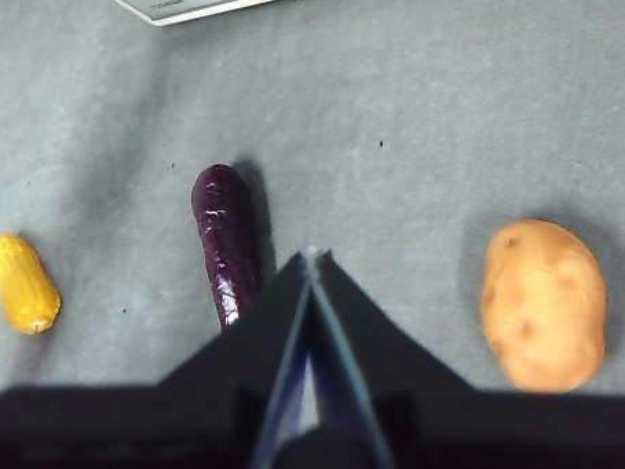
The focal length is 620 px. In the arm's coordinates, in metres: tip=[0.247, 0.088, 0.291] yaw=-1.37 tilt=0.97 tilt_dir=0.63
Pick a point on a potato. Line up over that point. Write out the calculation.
Potato: at (543, 303)
Going straight down, the gripper lands at: (568, 397)
Offset right in the picture ≈ 0.005 m (measured parallel to the ground, though from here the point appears left of the landing spot)
Offset up in the picture ≈ 0.040 m
Picture right, in the arm's axes = (cos(yaw), sin(yaw)) = (cos(-1.37), sin(-1.37)) = (0.199, -0.980)
Picture up, in the arm's axes = (-sin(yaw), cos(yaw)) = (0.980, 0.199)
Move = offset right · picture right + offset up · picture up = 0.005 · (0.199, -0.980) + 0.040 · (0.980, 0.199) = (0.040, 0.003) m
Target = tip + move = (0.247, 0.088) + (0.040, 0.003) = (0.287, 0.091) m
Distance to move = √(0.040² + 0.003²) = 0.040 m
Lined up before the move (within 0.02 m)? 0.040 ≥ 0.02, so no
